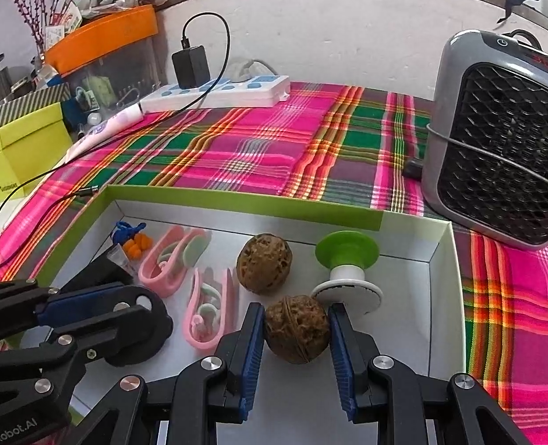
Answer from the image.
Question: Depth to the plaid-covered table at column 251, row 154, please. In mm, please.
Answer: 249 mm, roughly.

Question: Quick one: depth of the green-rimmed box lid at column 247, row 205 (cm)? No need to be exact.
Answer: That's 16 cm.

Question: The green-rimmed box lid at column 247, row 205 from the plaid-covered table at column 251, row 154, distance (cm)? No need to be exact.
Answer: Best guess: 11 cm.

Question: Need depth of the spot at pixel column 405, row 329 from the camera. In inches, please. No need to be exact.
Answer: 5 in from the camera.

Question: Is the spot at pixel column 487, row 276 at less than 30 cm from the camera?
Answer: Yep

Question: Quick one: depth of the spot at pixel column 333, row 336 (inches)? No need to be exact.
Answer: Estimated at 4 in.

